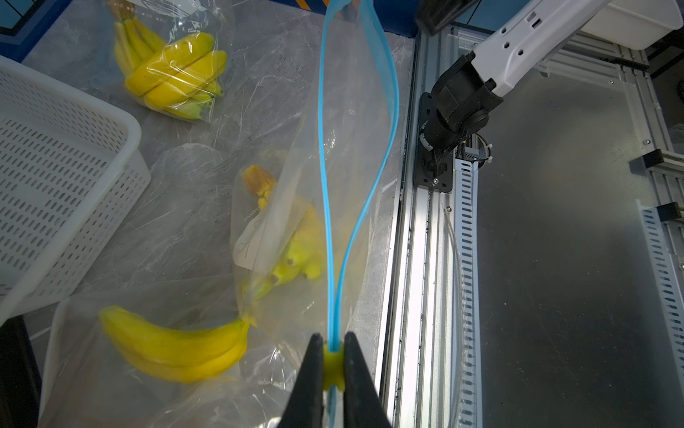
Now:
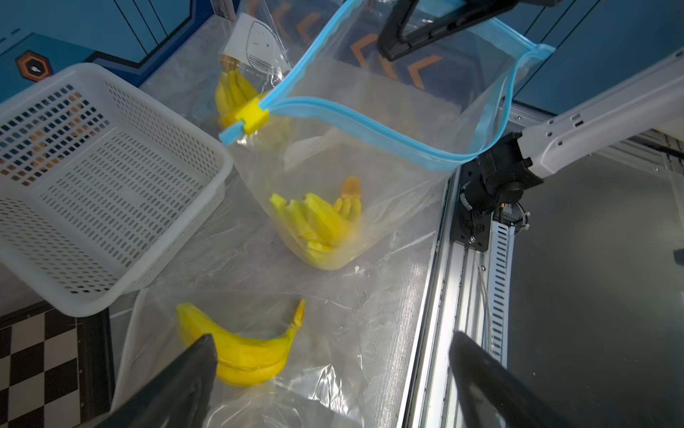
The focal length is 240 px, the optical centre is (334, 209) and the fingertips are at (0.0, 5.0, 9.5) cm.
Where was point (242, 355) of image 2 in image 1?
[182, 351]
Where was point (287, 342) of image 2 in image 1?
[241, 326]
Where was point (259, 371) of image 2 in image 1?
[210, 363]
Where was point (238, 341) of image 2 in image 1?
[176, 337]
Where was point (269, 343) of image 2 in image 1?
[216, 331]
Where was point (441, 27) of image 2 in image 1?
out of view
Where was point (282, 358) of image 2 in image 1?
[236, 344]
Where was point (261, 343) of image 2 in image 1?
[206, 333]
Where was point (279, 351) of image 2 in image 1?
[229, 337]
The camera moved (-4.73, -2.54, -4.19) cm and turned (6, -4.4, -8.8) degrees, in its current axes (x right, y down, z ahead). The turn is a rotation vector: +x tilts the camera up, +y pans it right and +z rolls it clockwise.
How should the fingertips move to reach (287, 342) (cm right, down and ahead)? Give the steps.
In image 1: (241, 326)
Lens distortion: small
Without the rotation = (241, 326) rotated by (-6, 4.4, 8.8) degrees = (238, 340)
Disparity in x = 238 − 287 = -49 px
Pixels from centre = 238 − 334 = -96 px
Depth = (focal length × move right − pixels from centre × move ahead) / disparity = (240 × (-4.73) − (-96) × (-4.19)) / (-49) = (-1135.2 − 402.24) / (-49) = -1537.44 / (-49) = 31.4 cm
Right of the camera ≈ -6.2 cm
Down from the camera ≈ 16.3 cm
From the fingertips = (right, down, depth) − fingertips = (-6.2, 16.3, 31.4) − (0.0, 5.0, 9.5) = (-6.2, 11.3, 21.9) cm
Would closing now pinch that exact spot? no
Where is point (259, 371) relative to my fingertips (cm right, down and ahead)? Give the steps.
In image 1: (210, 363)
Lens distortion: small
Without the rotation = (210, 363) rotated by (-6, 4.4, 8.8) degrees = (200, 373)
Disparity in x = 200 − 259 = -59 px
Pixels from centre = 200 − 334 = -134 px
Depth = (focal length × move right − pixels from centre × move ahead) / disparity = (240 × (-4.73) − (-134) × (-4.19)) / (-59) = (-1135.2 − 561.46) / (-59) = -1696.66 / (-59) = 28.8 cm
Right of the camera ≈ -9.0 cm
Down from the camera ≈ 18.2 cm
From the fingertips = (right, down, depth) − fingertips = (-9.0, 18.2, 28.8) − (0.0, 5.0, 9.5) = (-9.0, 13.2, 19.3) cm
Would closing now pinch that exact spot? no
